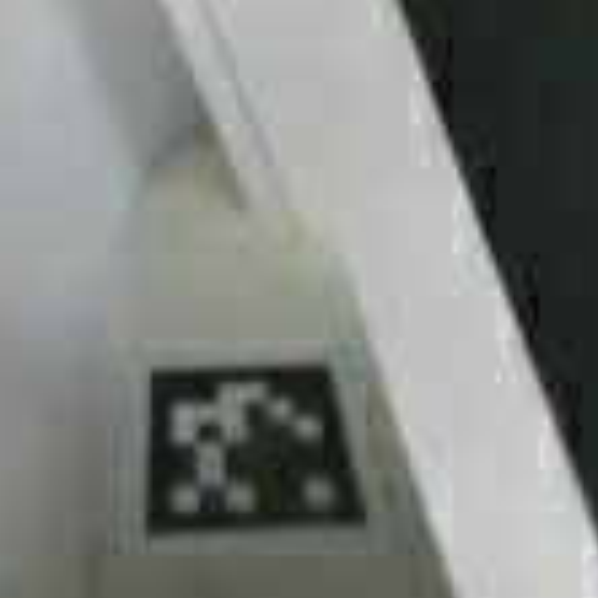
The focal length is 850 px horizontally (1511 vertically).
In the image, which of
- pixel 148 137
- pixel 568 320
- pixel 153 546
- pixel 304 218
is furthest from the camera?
pixel 568 320

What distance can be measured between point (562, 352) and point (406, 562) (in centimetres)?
9.4

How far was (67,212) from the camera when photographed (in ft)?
0.441

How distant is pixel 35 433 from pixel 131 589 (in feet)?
0.261

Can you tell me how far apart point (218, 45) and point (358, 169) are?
2.1cm

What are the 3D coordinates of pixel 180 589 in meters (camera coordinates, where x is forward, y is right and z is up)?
(0.068, -0.010, -0.013)

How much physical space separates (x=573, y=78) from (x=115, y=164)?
0.251ft

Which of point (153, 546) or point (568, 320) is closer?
point (153, 546)

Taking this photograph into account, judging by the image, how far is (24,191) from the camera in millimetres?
133

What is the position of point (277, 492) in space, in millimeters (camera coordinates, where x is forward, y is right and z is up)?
(76, -2, -10)

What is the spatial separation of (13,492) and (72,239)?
0.093 feet

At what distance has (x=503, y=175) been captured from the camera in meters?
0.149

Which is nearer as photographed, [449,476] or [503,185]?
[449,476]

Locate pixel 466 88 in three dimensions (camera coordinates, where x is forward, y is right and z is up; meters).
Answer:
(0.145, 0.027, 0.020)

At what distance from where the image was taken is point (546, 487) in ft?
0.423

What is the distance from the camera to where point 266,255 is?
0.364 ft

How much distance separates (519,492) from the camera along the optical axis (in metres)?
0.128

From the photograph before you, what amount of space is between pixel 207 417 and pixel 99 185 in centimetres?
6.0

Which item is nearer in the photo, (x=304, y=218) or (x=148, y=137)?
(x=304, y=218)

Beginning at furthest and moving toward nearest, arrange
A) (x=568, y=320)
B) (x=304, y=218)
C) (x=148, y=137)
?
(x=568, y=320) → (x=148, y=137) → (x=304, y=218)

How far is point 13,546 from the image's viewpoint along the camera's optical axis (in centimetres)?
14.5

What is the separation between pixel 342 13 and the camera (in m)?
0.109

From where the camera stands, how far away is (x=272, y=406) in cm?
8.3
